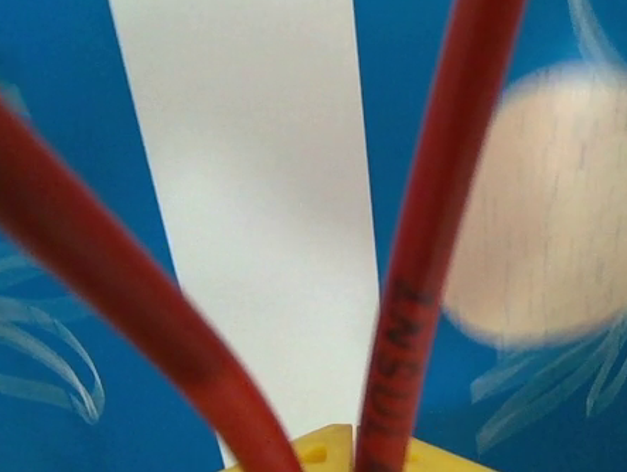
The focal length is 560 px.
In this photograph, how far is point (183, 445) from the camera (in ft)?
1.301

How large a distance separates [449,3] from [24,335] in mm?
323

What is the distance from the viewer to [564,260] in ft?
1.102

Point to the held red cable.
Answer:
(440, 262)

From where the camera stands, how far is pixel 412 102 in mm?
303

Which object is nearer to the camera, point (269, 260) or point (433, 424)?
point (269, 260)

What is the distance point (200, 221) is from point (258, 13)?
120 millimetres

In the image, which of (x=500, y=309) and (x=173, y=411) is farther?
(x=173, y=411)

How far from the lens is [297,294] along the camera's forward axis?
349 millimetres

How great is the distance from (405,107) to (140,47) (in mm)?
143

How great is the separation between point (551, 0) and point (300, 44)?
132 millimetres

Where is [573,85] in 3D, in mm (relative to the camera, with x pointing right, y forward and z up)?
(142, 297, 82)

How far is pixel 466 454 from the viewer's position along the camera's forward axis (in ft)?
1.297

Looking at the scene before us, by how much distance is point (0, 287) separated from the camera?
13.79 inches

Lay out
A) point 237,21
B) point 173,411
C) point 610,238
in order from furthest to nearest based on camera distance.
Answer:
point 173,411 → point 610,238 → point 237,21

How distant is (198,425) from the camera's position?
1.279ft

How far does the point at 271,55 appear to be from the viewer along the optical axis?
0.972 ft

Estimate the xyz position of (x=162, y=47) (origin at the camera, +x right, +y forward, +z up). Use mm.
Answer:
(-79, 296, 98)
